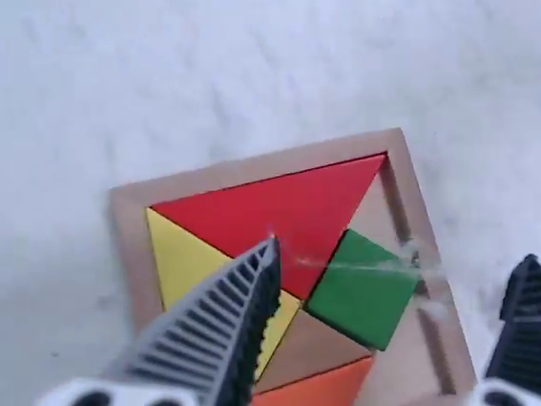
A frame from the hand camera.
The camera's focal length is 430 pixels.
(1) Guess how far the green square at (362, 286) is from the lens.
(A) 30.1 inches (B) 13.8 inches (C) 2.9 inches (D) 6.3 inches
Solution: (D) 6.3 inches
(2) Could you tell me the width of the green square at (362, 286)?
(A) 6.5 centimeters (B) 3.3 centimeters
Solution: (B) 3.3 centimeters
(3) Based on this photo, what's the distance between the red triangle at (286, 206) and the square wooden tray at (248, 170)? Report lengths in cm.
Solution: 2.0 centimeters
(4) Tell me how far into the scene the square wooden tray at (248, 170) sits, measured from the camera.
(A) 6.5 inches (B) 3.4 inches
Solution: (A) 6.5 inches
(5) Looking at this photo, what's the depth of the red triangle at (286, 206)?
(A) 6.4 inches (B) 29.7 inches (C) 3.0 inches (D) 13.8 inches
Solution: (A) 6.4 inches
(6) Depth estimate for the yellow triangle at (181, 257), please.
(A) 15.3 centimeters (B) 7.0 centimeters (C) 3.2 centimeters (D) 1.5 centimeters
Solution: (A) 15.3 centimeters
